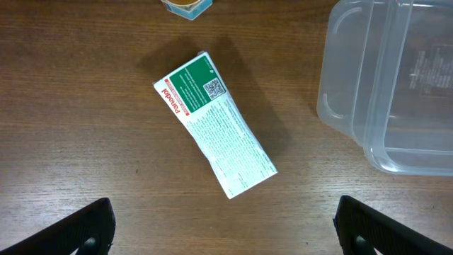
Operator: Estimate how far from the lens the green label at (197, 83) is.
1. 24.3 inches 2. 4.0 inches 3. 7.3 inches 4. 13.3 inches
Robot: 3
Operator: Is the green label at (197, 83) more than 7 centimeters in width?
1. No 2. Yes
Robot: 1
